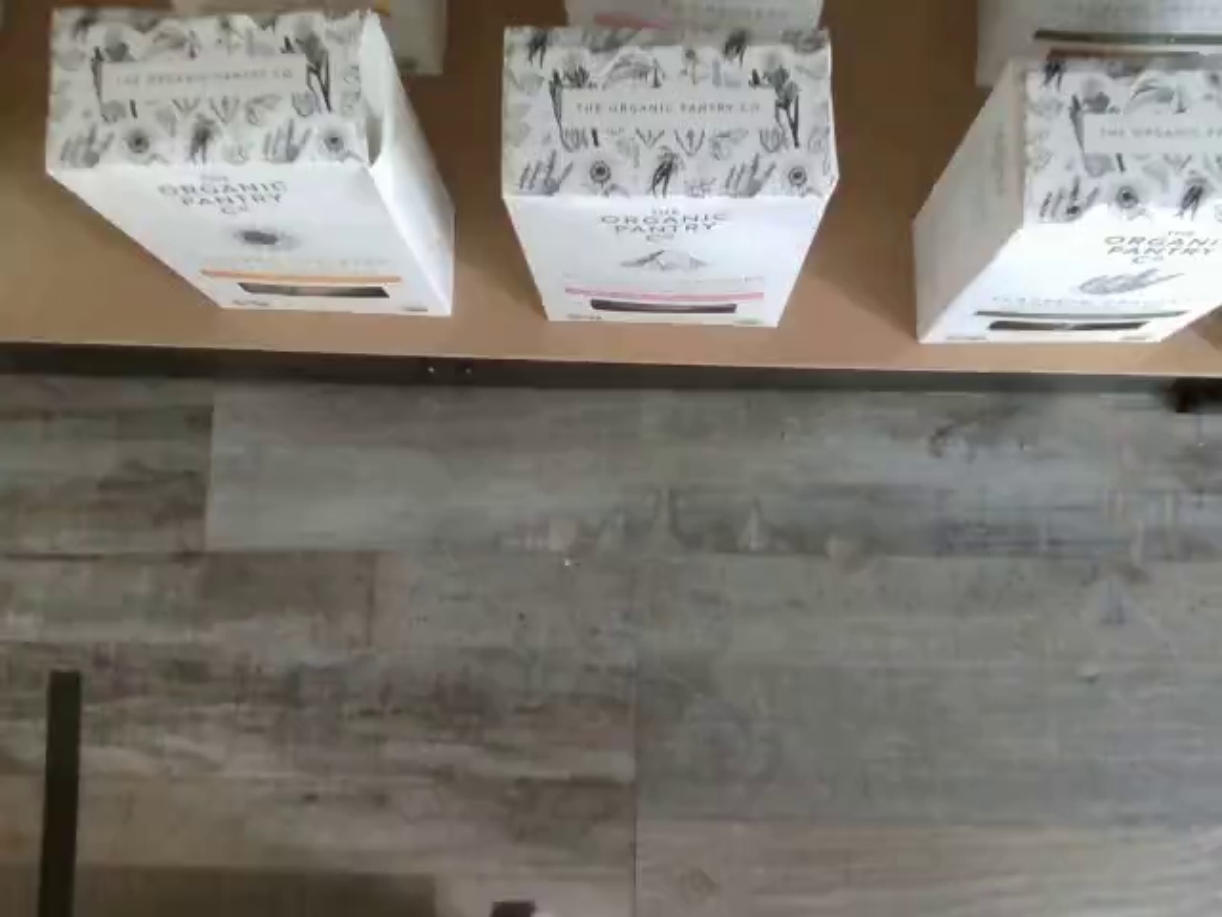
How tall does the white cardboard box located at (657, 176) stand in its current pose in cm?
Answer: 18.7cm.
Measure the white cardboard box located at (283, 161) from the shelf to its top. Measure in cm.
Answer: 18.9cm.
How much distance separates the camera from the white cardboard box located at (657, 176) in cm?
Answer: 41.6cm.
